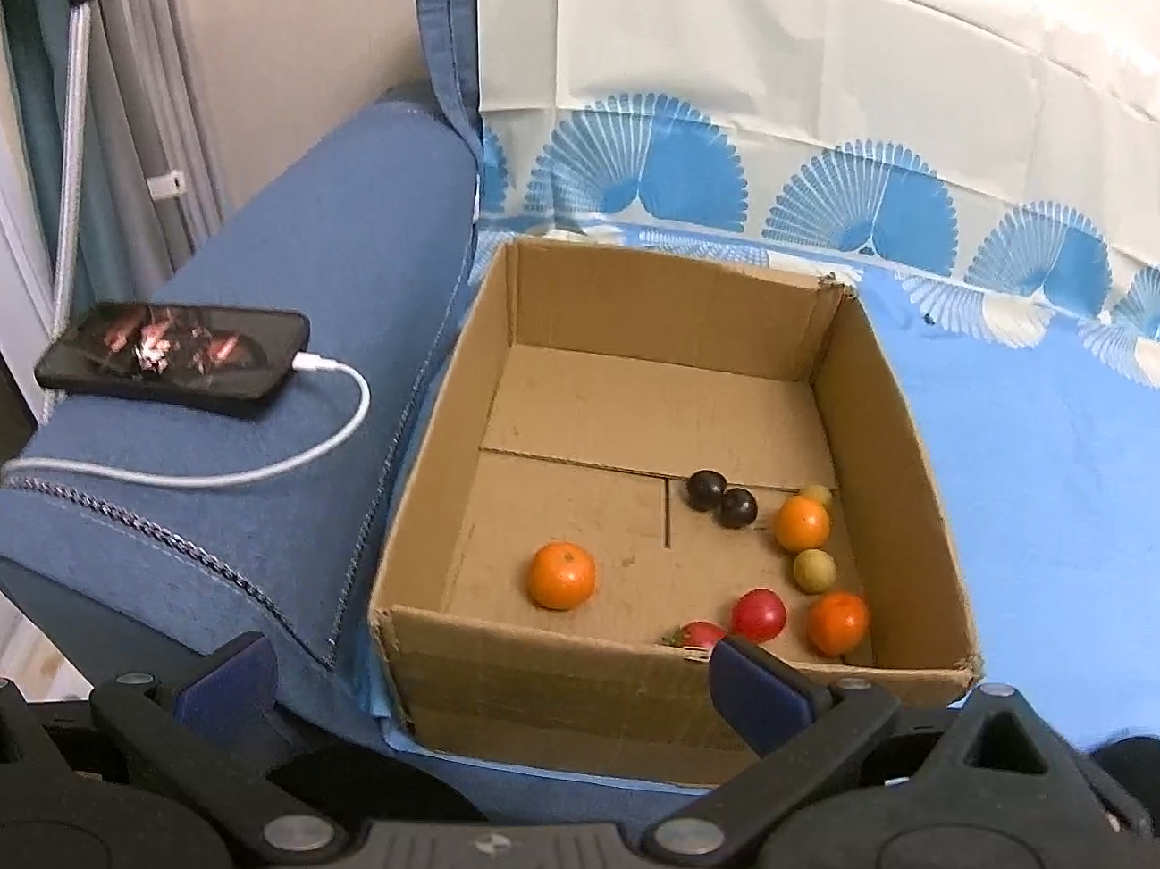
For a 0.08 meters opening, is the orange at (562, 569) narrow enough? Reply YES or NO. YES
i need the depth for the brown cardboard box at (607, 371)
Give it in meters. approximately 0.527 meters
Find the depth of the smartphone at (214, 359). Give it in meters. approximately 0.320 meters
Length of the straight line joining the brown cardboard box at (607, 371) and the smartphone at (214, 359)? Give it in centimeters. approximately 31.4 centimeters
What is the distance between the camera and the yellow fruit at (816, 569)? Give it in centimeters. approximately 36.6 centimeters
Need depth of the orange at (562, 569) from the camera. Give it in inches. approximately 14.3 inches
